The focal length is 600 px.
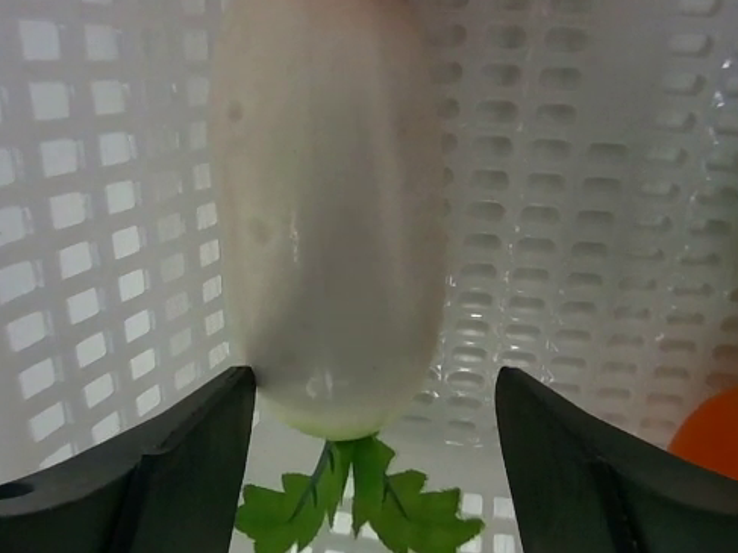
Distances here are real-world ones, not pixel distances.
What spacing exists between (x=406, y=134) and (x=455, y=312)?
0.239 ft

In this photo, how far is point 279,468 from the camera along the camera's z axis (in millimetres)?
222

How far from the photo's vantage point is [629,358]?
0.605 ft

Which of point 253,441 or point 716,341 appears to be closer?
point 716,341

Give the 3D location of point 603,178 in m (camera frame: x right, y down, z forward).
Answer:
(0.066, -0.028, 0.167)

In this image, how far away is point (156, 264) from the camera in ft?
0.667

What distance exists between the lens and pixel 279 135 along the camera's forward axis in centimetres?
12.6

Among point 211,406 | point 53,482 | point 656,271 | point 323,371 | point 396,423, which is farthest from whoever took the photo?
point 396,423

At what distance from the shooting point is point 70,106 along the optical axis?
188mm

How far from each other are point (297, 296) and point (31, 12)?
0.413 feet

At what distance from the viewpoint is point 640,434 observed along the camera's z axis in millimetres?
193

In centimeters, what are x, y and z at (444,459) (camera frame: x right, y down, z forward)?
(2.7, 6.5, 20.8)

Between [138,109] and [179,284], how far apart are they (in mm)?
58

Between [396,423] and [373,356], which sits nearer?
[373,356]

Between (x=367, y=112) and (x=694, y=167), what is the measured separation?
0.096m

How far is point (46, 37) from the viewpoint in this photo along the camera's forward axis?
181 millimetres

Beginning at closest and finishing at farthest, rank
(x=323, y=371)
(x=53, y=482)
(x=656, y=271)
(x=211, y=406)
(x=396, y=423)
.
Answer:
(x=53, y=482)
(x=211, y=406)
(x=323, y=371)
(x=656, y=271)
(x=396, y=423)

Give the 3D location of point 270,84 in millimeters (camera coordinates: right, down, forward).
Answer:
(-20, -40, 125)

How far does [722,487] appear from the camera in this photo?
0.072m

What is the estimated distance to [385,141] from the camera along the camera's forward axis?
0.424 feet
